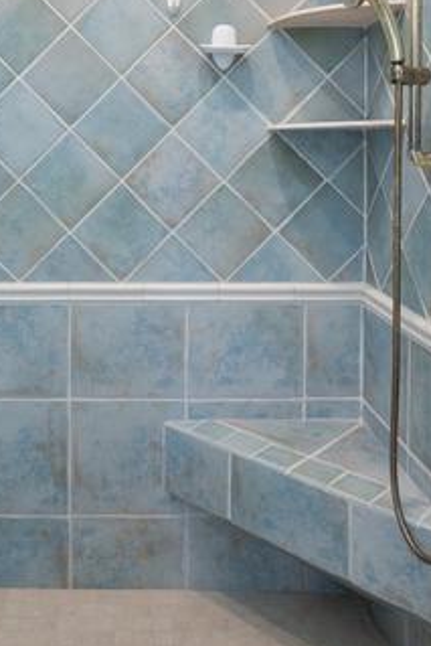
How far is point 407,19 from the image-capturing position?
1.82 meters

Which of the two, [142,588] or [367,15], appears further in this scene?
[142,588]

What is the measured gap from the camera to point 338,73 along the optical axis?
222 cm

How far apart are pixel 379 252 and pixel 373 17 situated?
64cm

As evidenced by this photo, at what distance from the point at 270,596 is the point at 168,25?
1634 millimetres

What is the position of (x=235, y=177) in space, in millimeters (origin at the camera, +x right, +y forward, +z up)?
(59, 2245, 422)

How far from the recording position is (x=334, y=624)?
2360mm

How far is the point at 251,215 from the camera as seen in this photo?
2.27 metres

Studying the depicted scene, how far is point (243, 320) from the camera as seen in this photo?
233cm

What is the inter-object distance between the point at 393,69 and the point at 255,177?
2.11 feet

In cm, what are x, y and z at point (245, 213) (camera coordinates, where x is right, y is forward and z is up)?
(9, 227, 32)

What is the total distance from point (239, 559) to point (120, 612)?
0.36 metres

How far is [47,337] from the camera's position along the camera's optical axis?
227 centimetres

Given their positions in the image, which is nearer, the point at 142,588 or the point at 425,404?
the point at 425,404

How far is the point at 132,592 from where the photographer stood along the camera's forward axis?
243 cm

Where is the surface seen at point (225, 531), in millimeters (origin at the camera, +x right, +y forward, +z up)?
(16, 2424, -565)

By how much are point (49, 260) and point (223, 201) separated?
1.74 ft

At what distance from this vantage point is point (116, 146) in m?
2.18

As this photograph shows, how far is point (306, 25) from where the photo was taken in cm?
213

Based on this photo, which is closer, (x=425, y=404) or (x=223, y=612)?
(x=425, y=404)

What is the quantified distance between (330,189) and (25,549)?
4.43ft
